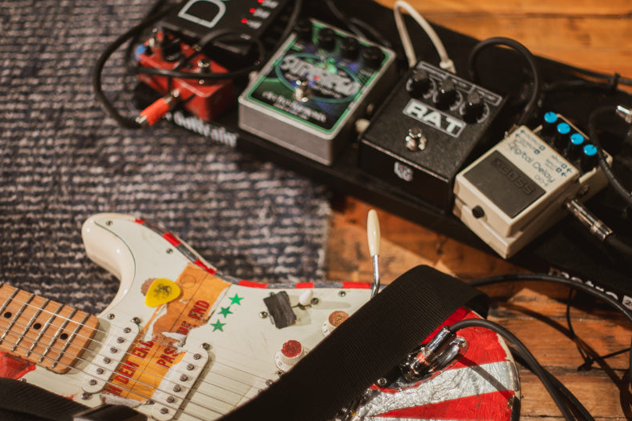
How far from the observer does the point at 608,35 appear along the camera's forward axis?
4.61 ft

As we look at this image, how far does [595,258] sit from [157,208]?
0.71 meters

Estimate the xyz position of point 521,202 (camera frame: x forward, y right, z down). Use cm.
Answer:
(103, 29, -1)

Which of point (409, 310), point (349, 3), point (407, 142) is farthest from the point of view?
point (349, 3)

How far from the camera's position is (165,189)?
4.14ft

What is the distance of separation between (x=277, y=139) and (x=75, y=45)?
51 centimetres

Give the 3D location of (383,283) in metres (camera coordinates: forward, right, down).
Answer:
(1.16, 0.11, 0.12)

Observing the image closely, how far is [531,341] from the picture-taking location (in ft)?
3.65

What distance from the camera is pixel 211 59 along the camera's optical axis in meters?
1.25

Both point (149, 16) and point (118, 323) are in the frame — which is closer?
point (118, 323)

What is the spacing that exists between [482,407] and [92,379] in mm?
505

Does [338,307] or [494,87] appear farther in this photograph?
[494,87]

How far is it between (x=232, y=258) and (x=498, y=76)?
1.80 feet

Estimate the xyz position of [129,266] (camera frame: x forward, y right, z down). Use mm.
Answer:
(1053, -274, 82)

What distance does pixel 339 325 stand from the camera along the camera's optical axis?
94cm

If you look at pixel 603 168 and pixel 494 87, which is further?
pixel 494 87

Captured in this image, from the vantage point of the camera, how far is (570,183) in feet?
3.44

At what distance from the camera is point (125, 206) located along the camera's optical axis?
48.8 inches

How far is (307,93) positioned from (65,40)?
1.90 feet

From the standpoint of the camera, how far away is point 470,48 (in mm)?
1299

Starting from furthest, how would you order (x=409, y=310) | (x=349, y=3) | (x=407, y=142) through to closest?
(x=349, y=3) → (x=407, y=142) → (x=409, y=310)

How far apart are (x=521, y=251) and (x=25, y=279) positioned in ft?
2.59

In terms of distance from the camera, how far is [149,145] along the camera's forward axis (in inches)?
51.5
